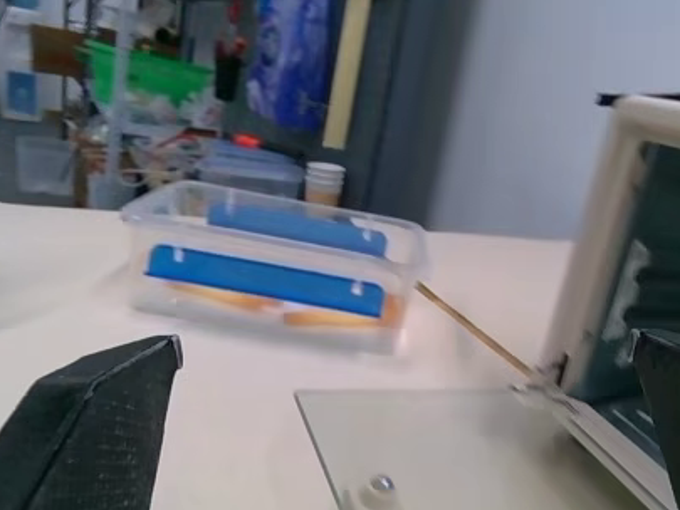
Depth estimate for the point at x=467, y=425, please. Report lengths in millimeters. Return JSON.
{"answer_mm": 371}
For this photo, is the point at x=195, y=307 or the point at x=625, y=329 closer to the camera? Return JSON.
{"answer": "point at x=625, y=329"}
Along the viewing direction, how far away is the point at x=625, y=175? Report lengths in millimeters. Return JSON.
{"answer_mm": 316}
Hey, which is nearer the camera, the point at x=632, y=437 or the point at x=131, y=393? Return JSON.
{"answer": "point at x=131, y=393"}
